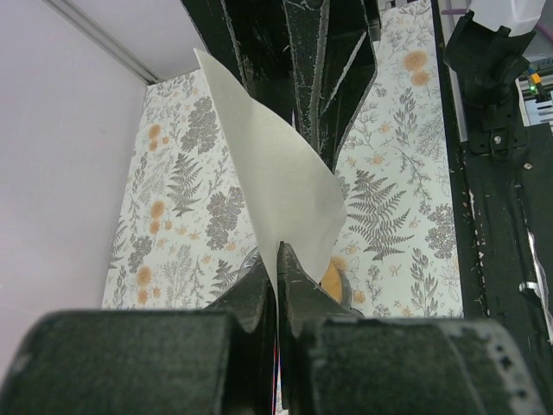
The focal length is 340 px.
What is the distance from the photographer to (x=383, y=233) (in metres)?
0.523

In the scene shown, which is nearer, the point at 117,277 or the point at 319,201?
the point at 319,201

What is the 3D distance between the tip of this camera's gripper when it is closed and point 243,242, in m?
0.485

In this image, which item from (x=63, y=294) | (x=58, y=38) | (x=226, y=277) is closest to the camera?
(x=226, y=277)

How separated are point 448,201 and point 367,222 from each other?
122mm

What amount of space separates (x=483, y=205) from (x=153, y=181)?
66.3 centimetres

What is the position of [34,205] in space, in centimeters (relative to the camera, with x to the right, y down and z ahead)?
(-47.6, -0.6, 64.6)

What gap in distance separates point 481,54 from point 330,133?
36.0cm

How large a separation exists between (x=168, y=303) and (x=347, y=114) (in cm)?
60.2

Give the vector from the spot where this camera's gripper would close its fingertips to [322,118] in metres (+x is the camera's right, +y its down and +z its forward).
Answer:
(0.020, -0.059, 0.000)

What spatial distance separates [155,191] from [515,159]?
685 mm

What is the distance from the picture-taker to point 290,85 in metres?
0.160

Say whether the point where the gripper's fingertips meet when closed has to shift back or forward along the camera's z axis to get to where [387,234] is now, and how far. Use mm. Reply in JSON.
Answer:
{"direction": "forward", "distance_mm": 370}

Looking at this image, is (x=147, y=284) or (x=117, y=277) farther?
(x=117, y=277)

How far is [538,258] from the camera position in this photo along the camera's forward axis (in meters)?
0.424

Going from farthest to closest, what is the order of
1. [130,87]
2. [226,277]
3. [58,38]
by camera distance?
[130,87] → [58,38] → [226,277]

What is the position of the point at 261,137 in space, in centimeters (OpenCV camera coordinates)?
(-0.7, -2.6, 12.3)

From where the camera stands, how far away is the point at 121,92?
33.70 inches

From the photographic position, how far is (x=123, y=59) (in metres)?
0.859

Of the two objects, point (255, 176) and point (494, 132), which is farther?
point (494, 132)

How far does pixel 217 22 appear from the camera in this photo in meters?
0.132

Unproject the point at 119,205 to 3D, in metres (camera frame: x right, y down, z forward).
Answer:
(-0.391, -0.008, 0.813)

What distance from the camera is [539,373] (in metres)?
0.392

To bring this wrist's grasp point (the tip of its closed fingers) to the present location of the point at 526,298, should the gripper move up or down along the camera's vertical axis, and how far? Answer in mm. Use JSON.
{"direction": "down", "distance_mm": 93}

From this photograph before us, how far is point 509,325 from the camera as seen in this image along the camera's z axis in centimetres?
41.7

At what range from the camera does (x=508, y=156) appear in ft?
1.545

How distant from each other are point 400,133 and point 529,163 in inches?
7.29
